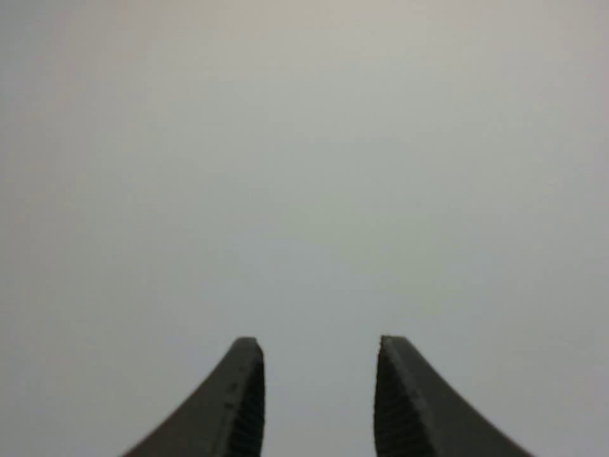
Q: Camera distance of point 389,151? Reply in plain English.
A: About 0.41 meters.
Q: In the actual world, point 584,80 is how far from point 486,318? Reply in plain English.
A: Approximately 0.19 meters.
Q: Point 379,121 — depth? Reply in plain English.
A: 0.42 meters from the camera.
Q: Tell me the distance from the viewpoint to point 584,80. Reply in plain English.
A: 0.42 meters from the camera.
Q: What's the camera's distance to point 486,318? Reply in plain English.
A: Depth: 0.38 meters.
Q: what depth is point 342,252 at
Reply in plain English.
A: Around 0.40 meters.
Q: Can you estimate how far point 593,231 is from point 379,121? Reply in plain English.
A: Looks like 0.17 meters.
